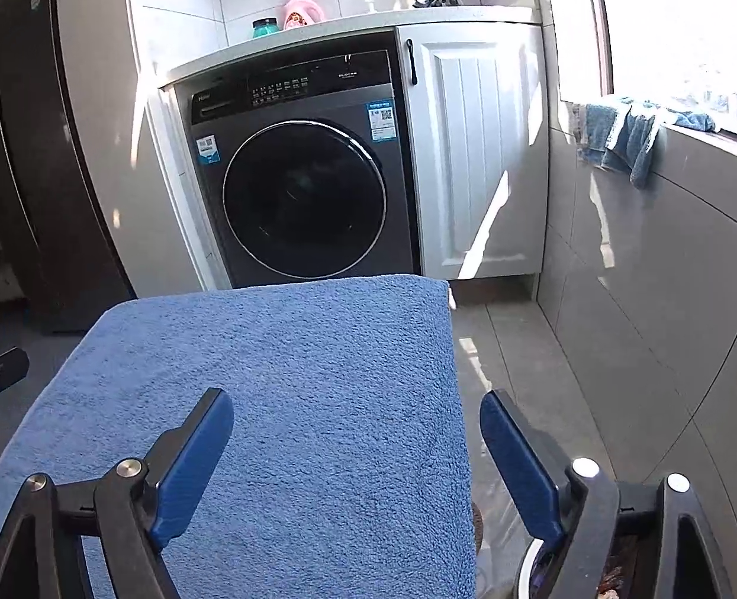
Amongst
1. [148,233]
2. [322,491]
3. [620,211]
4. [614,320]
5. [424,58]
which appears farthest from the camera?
[148,233]

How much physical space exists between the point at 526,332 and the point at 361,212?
62.8cm

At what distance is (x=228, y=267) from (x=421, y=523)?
108.6 centimetres

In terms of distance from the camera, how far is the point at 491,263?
44.22 inches

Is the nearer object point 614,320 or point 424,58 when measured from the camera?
point 614,320

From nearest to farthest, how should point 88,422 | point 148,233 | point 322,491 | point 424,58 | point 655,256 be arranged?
point 322,491 → point 88,422 → point 655,256 → point 424,58 → point 148,233

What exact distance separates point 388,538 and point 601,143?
781mm

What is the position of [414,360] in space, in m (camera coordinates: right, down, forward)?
(0.048, 0.063, 0.374)

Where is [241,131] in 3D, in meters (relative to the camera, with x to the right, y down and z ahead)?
(-0.349, -0.466, 0.889)

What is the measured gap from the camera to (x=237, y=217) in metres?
1.03

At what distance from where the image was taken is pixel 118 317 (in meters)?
0.54

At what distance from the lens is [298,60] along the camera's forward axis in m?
0.81

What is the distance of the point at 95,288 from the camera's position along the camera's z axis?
1.22m

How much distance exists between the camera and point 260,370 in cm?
39.4

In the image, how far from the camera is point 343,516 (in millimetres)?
242

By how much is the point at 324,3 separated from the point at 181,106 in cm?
80.8

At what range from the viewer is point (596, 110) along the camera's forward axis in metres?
0.58

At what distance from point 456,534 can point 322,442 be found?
14.2 centimetres

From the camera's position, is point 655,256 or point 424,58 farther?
point 424,58

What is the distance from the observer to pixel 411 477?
26.4 cm

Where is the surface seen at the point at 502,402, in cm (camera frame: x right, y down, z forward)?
(3.8, 2.9, 9.7)

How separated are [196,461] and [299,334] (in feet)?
1.19

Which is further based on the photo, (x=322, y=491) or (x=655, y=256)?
(x=655, y=256)
